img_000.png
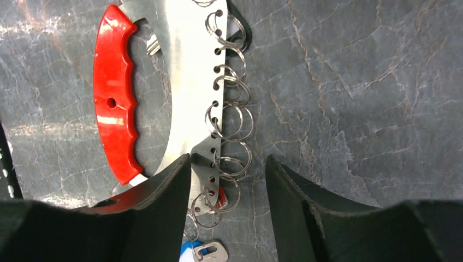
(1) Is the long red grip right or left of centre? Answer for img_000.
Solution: Left
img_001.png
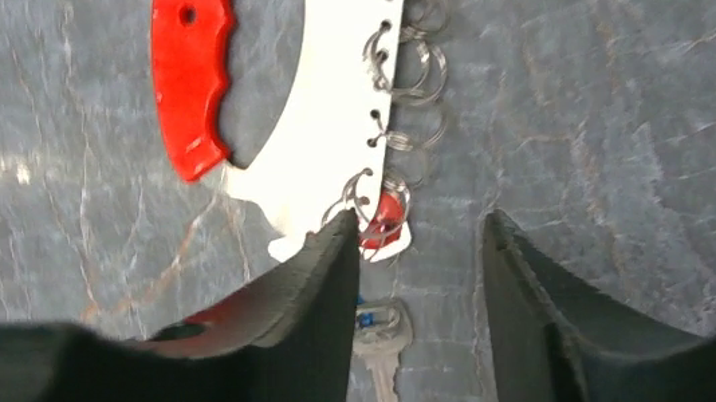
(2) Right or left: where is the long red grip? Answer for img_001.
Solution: Left
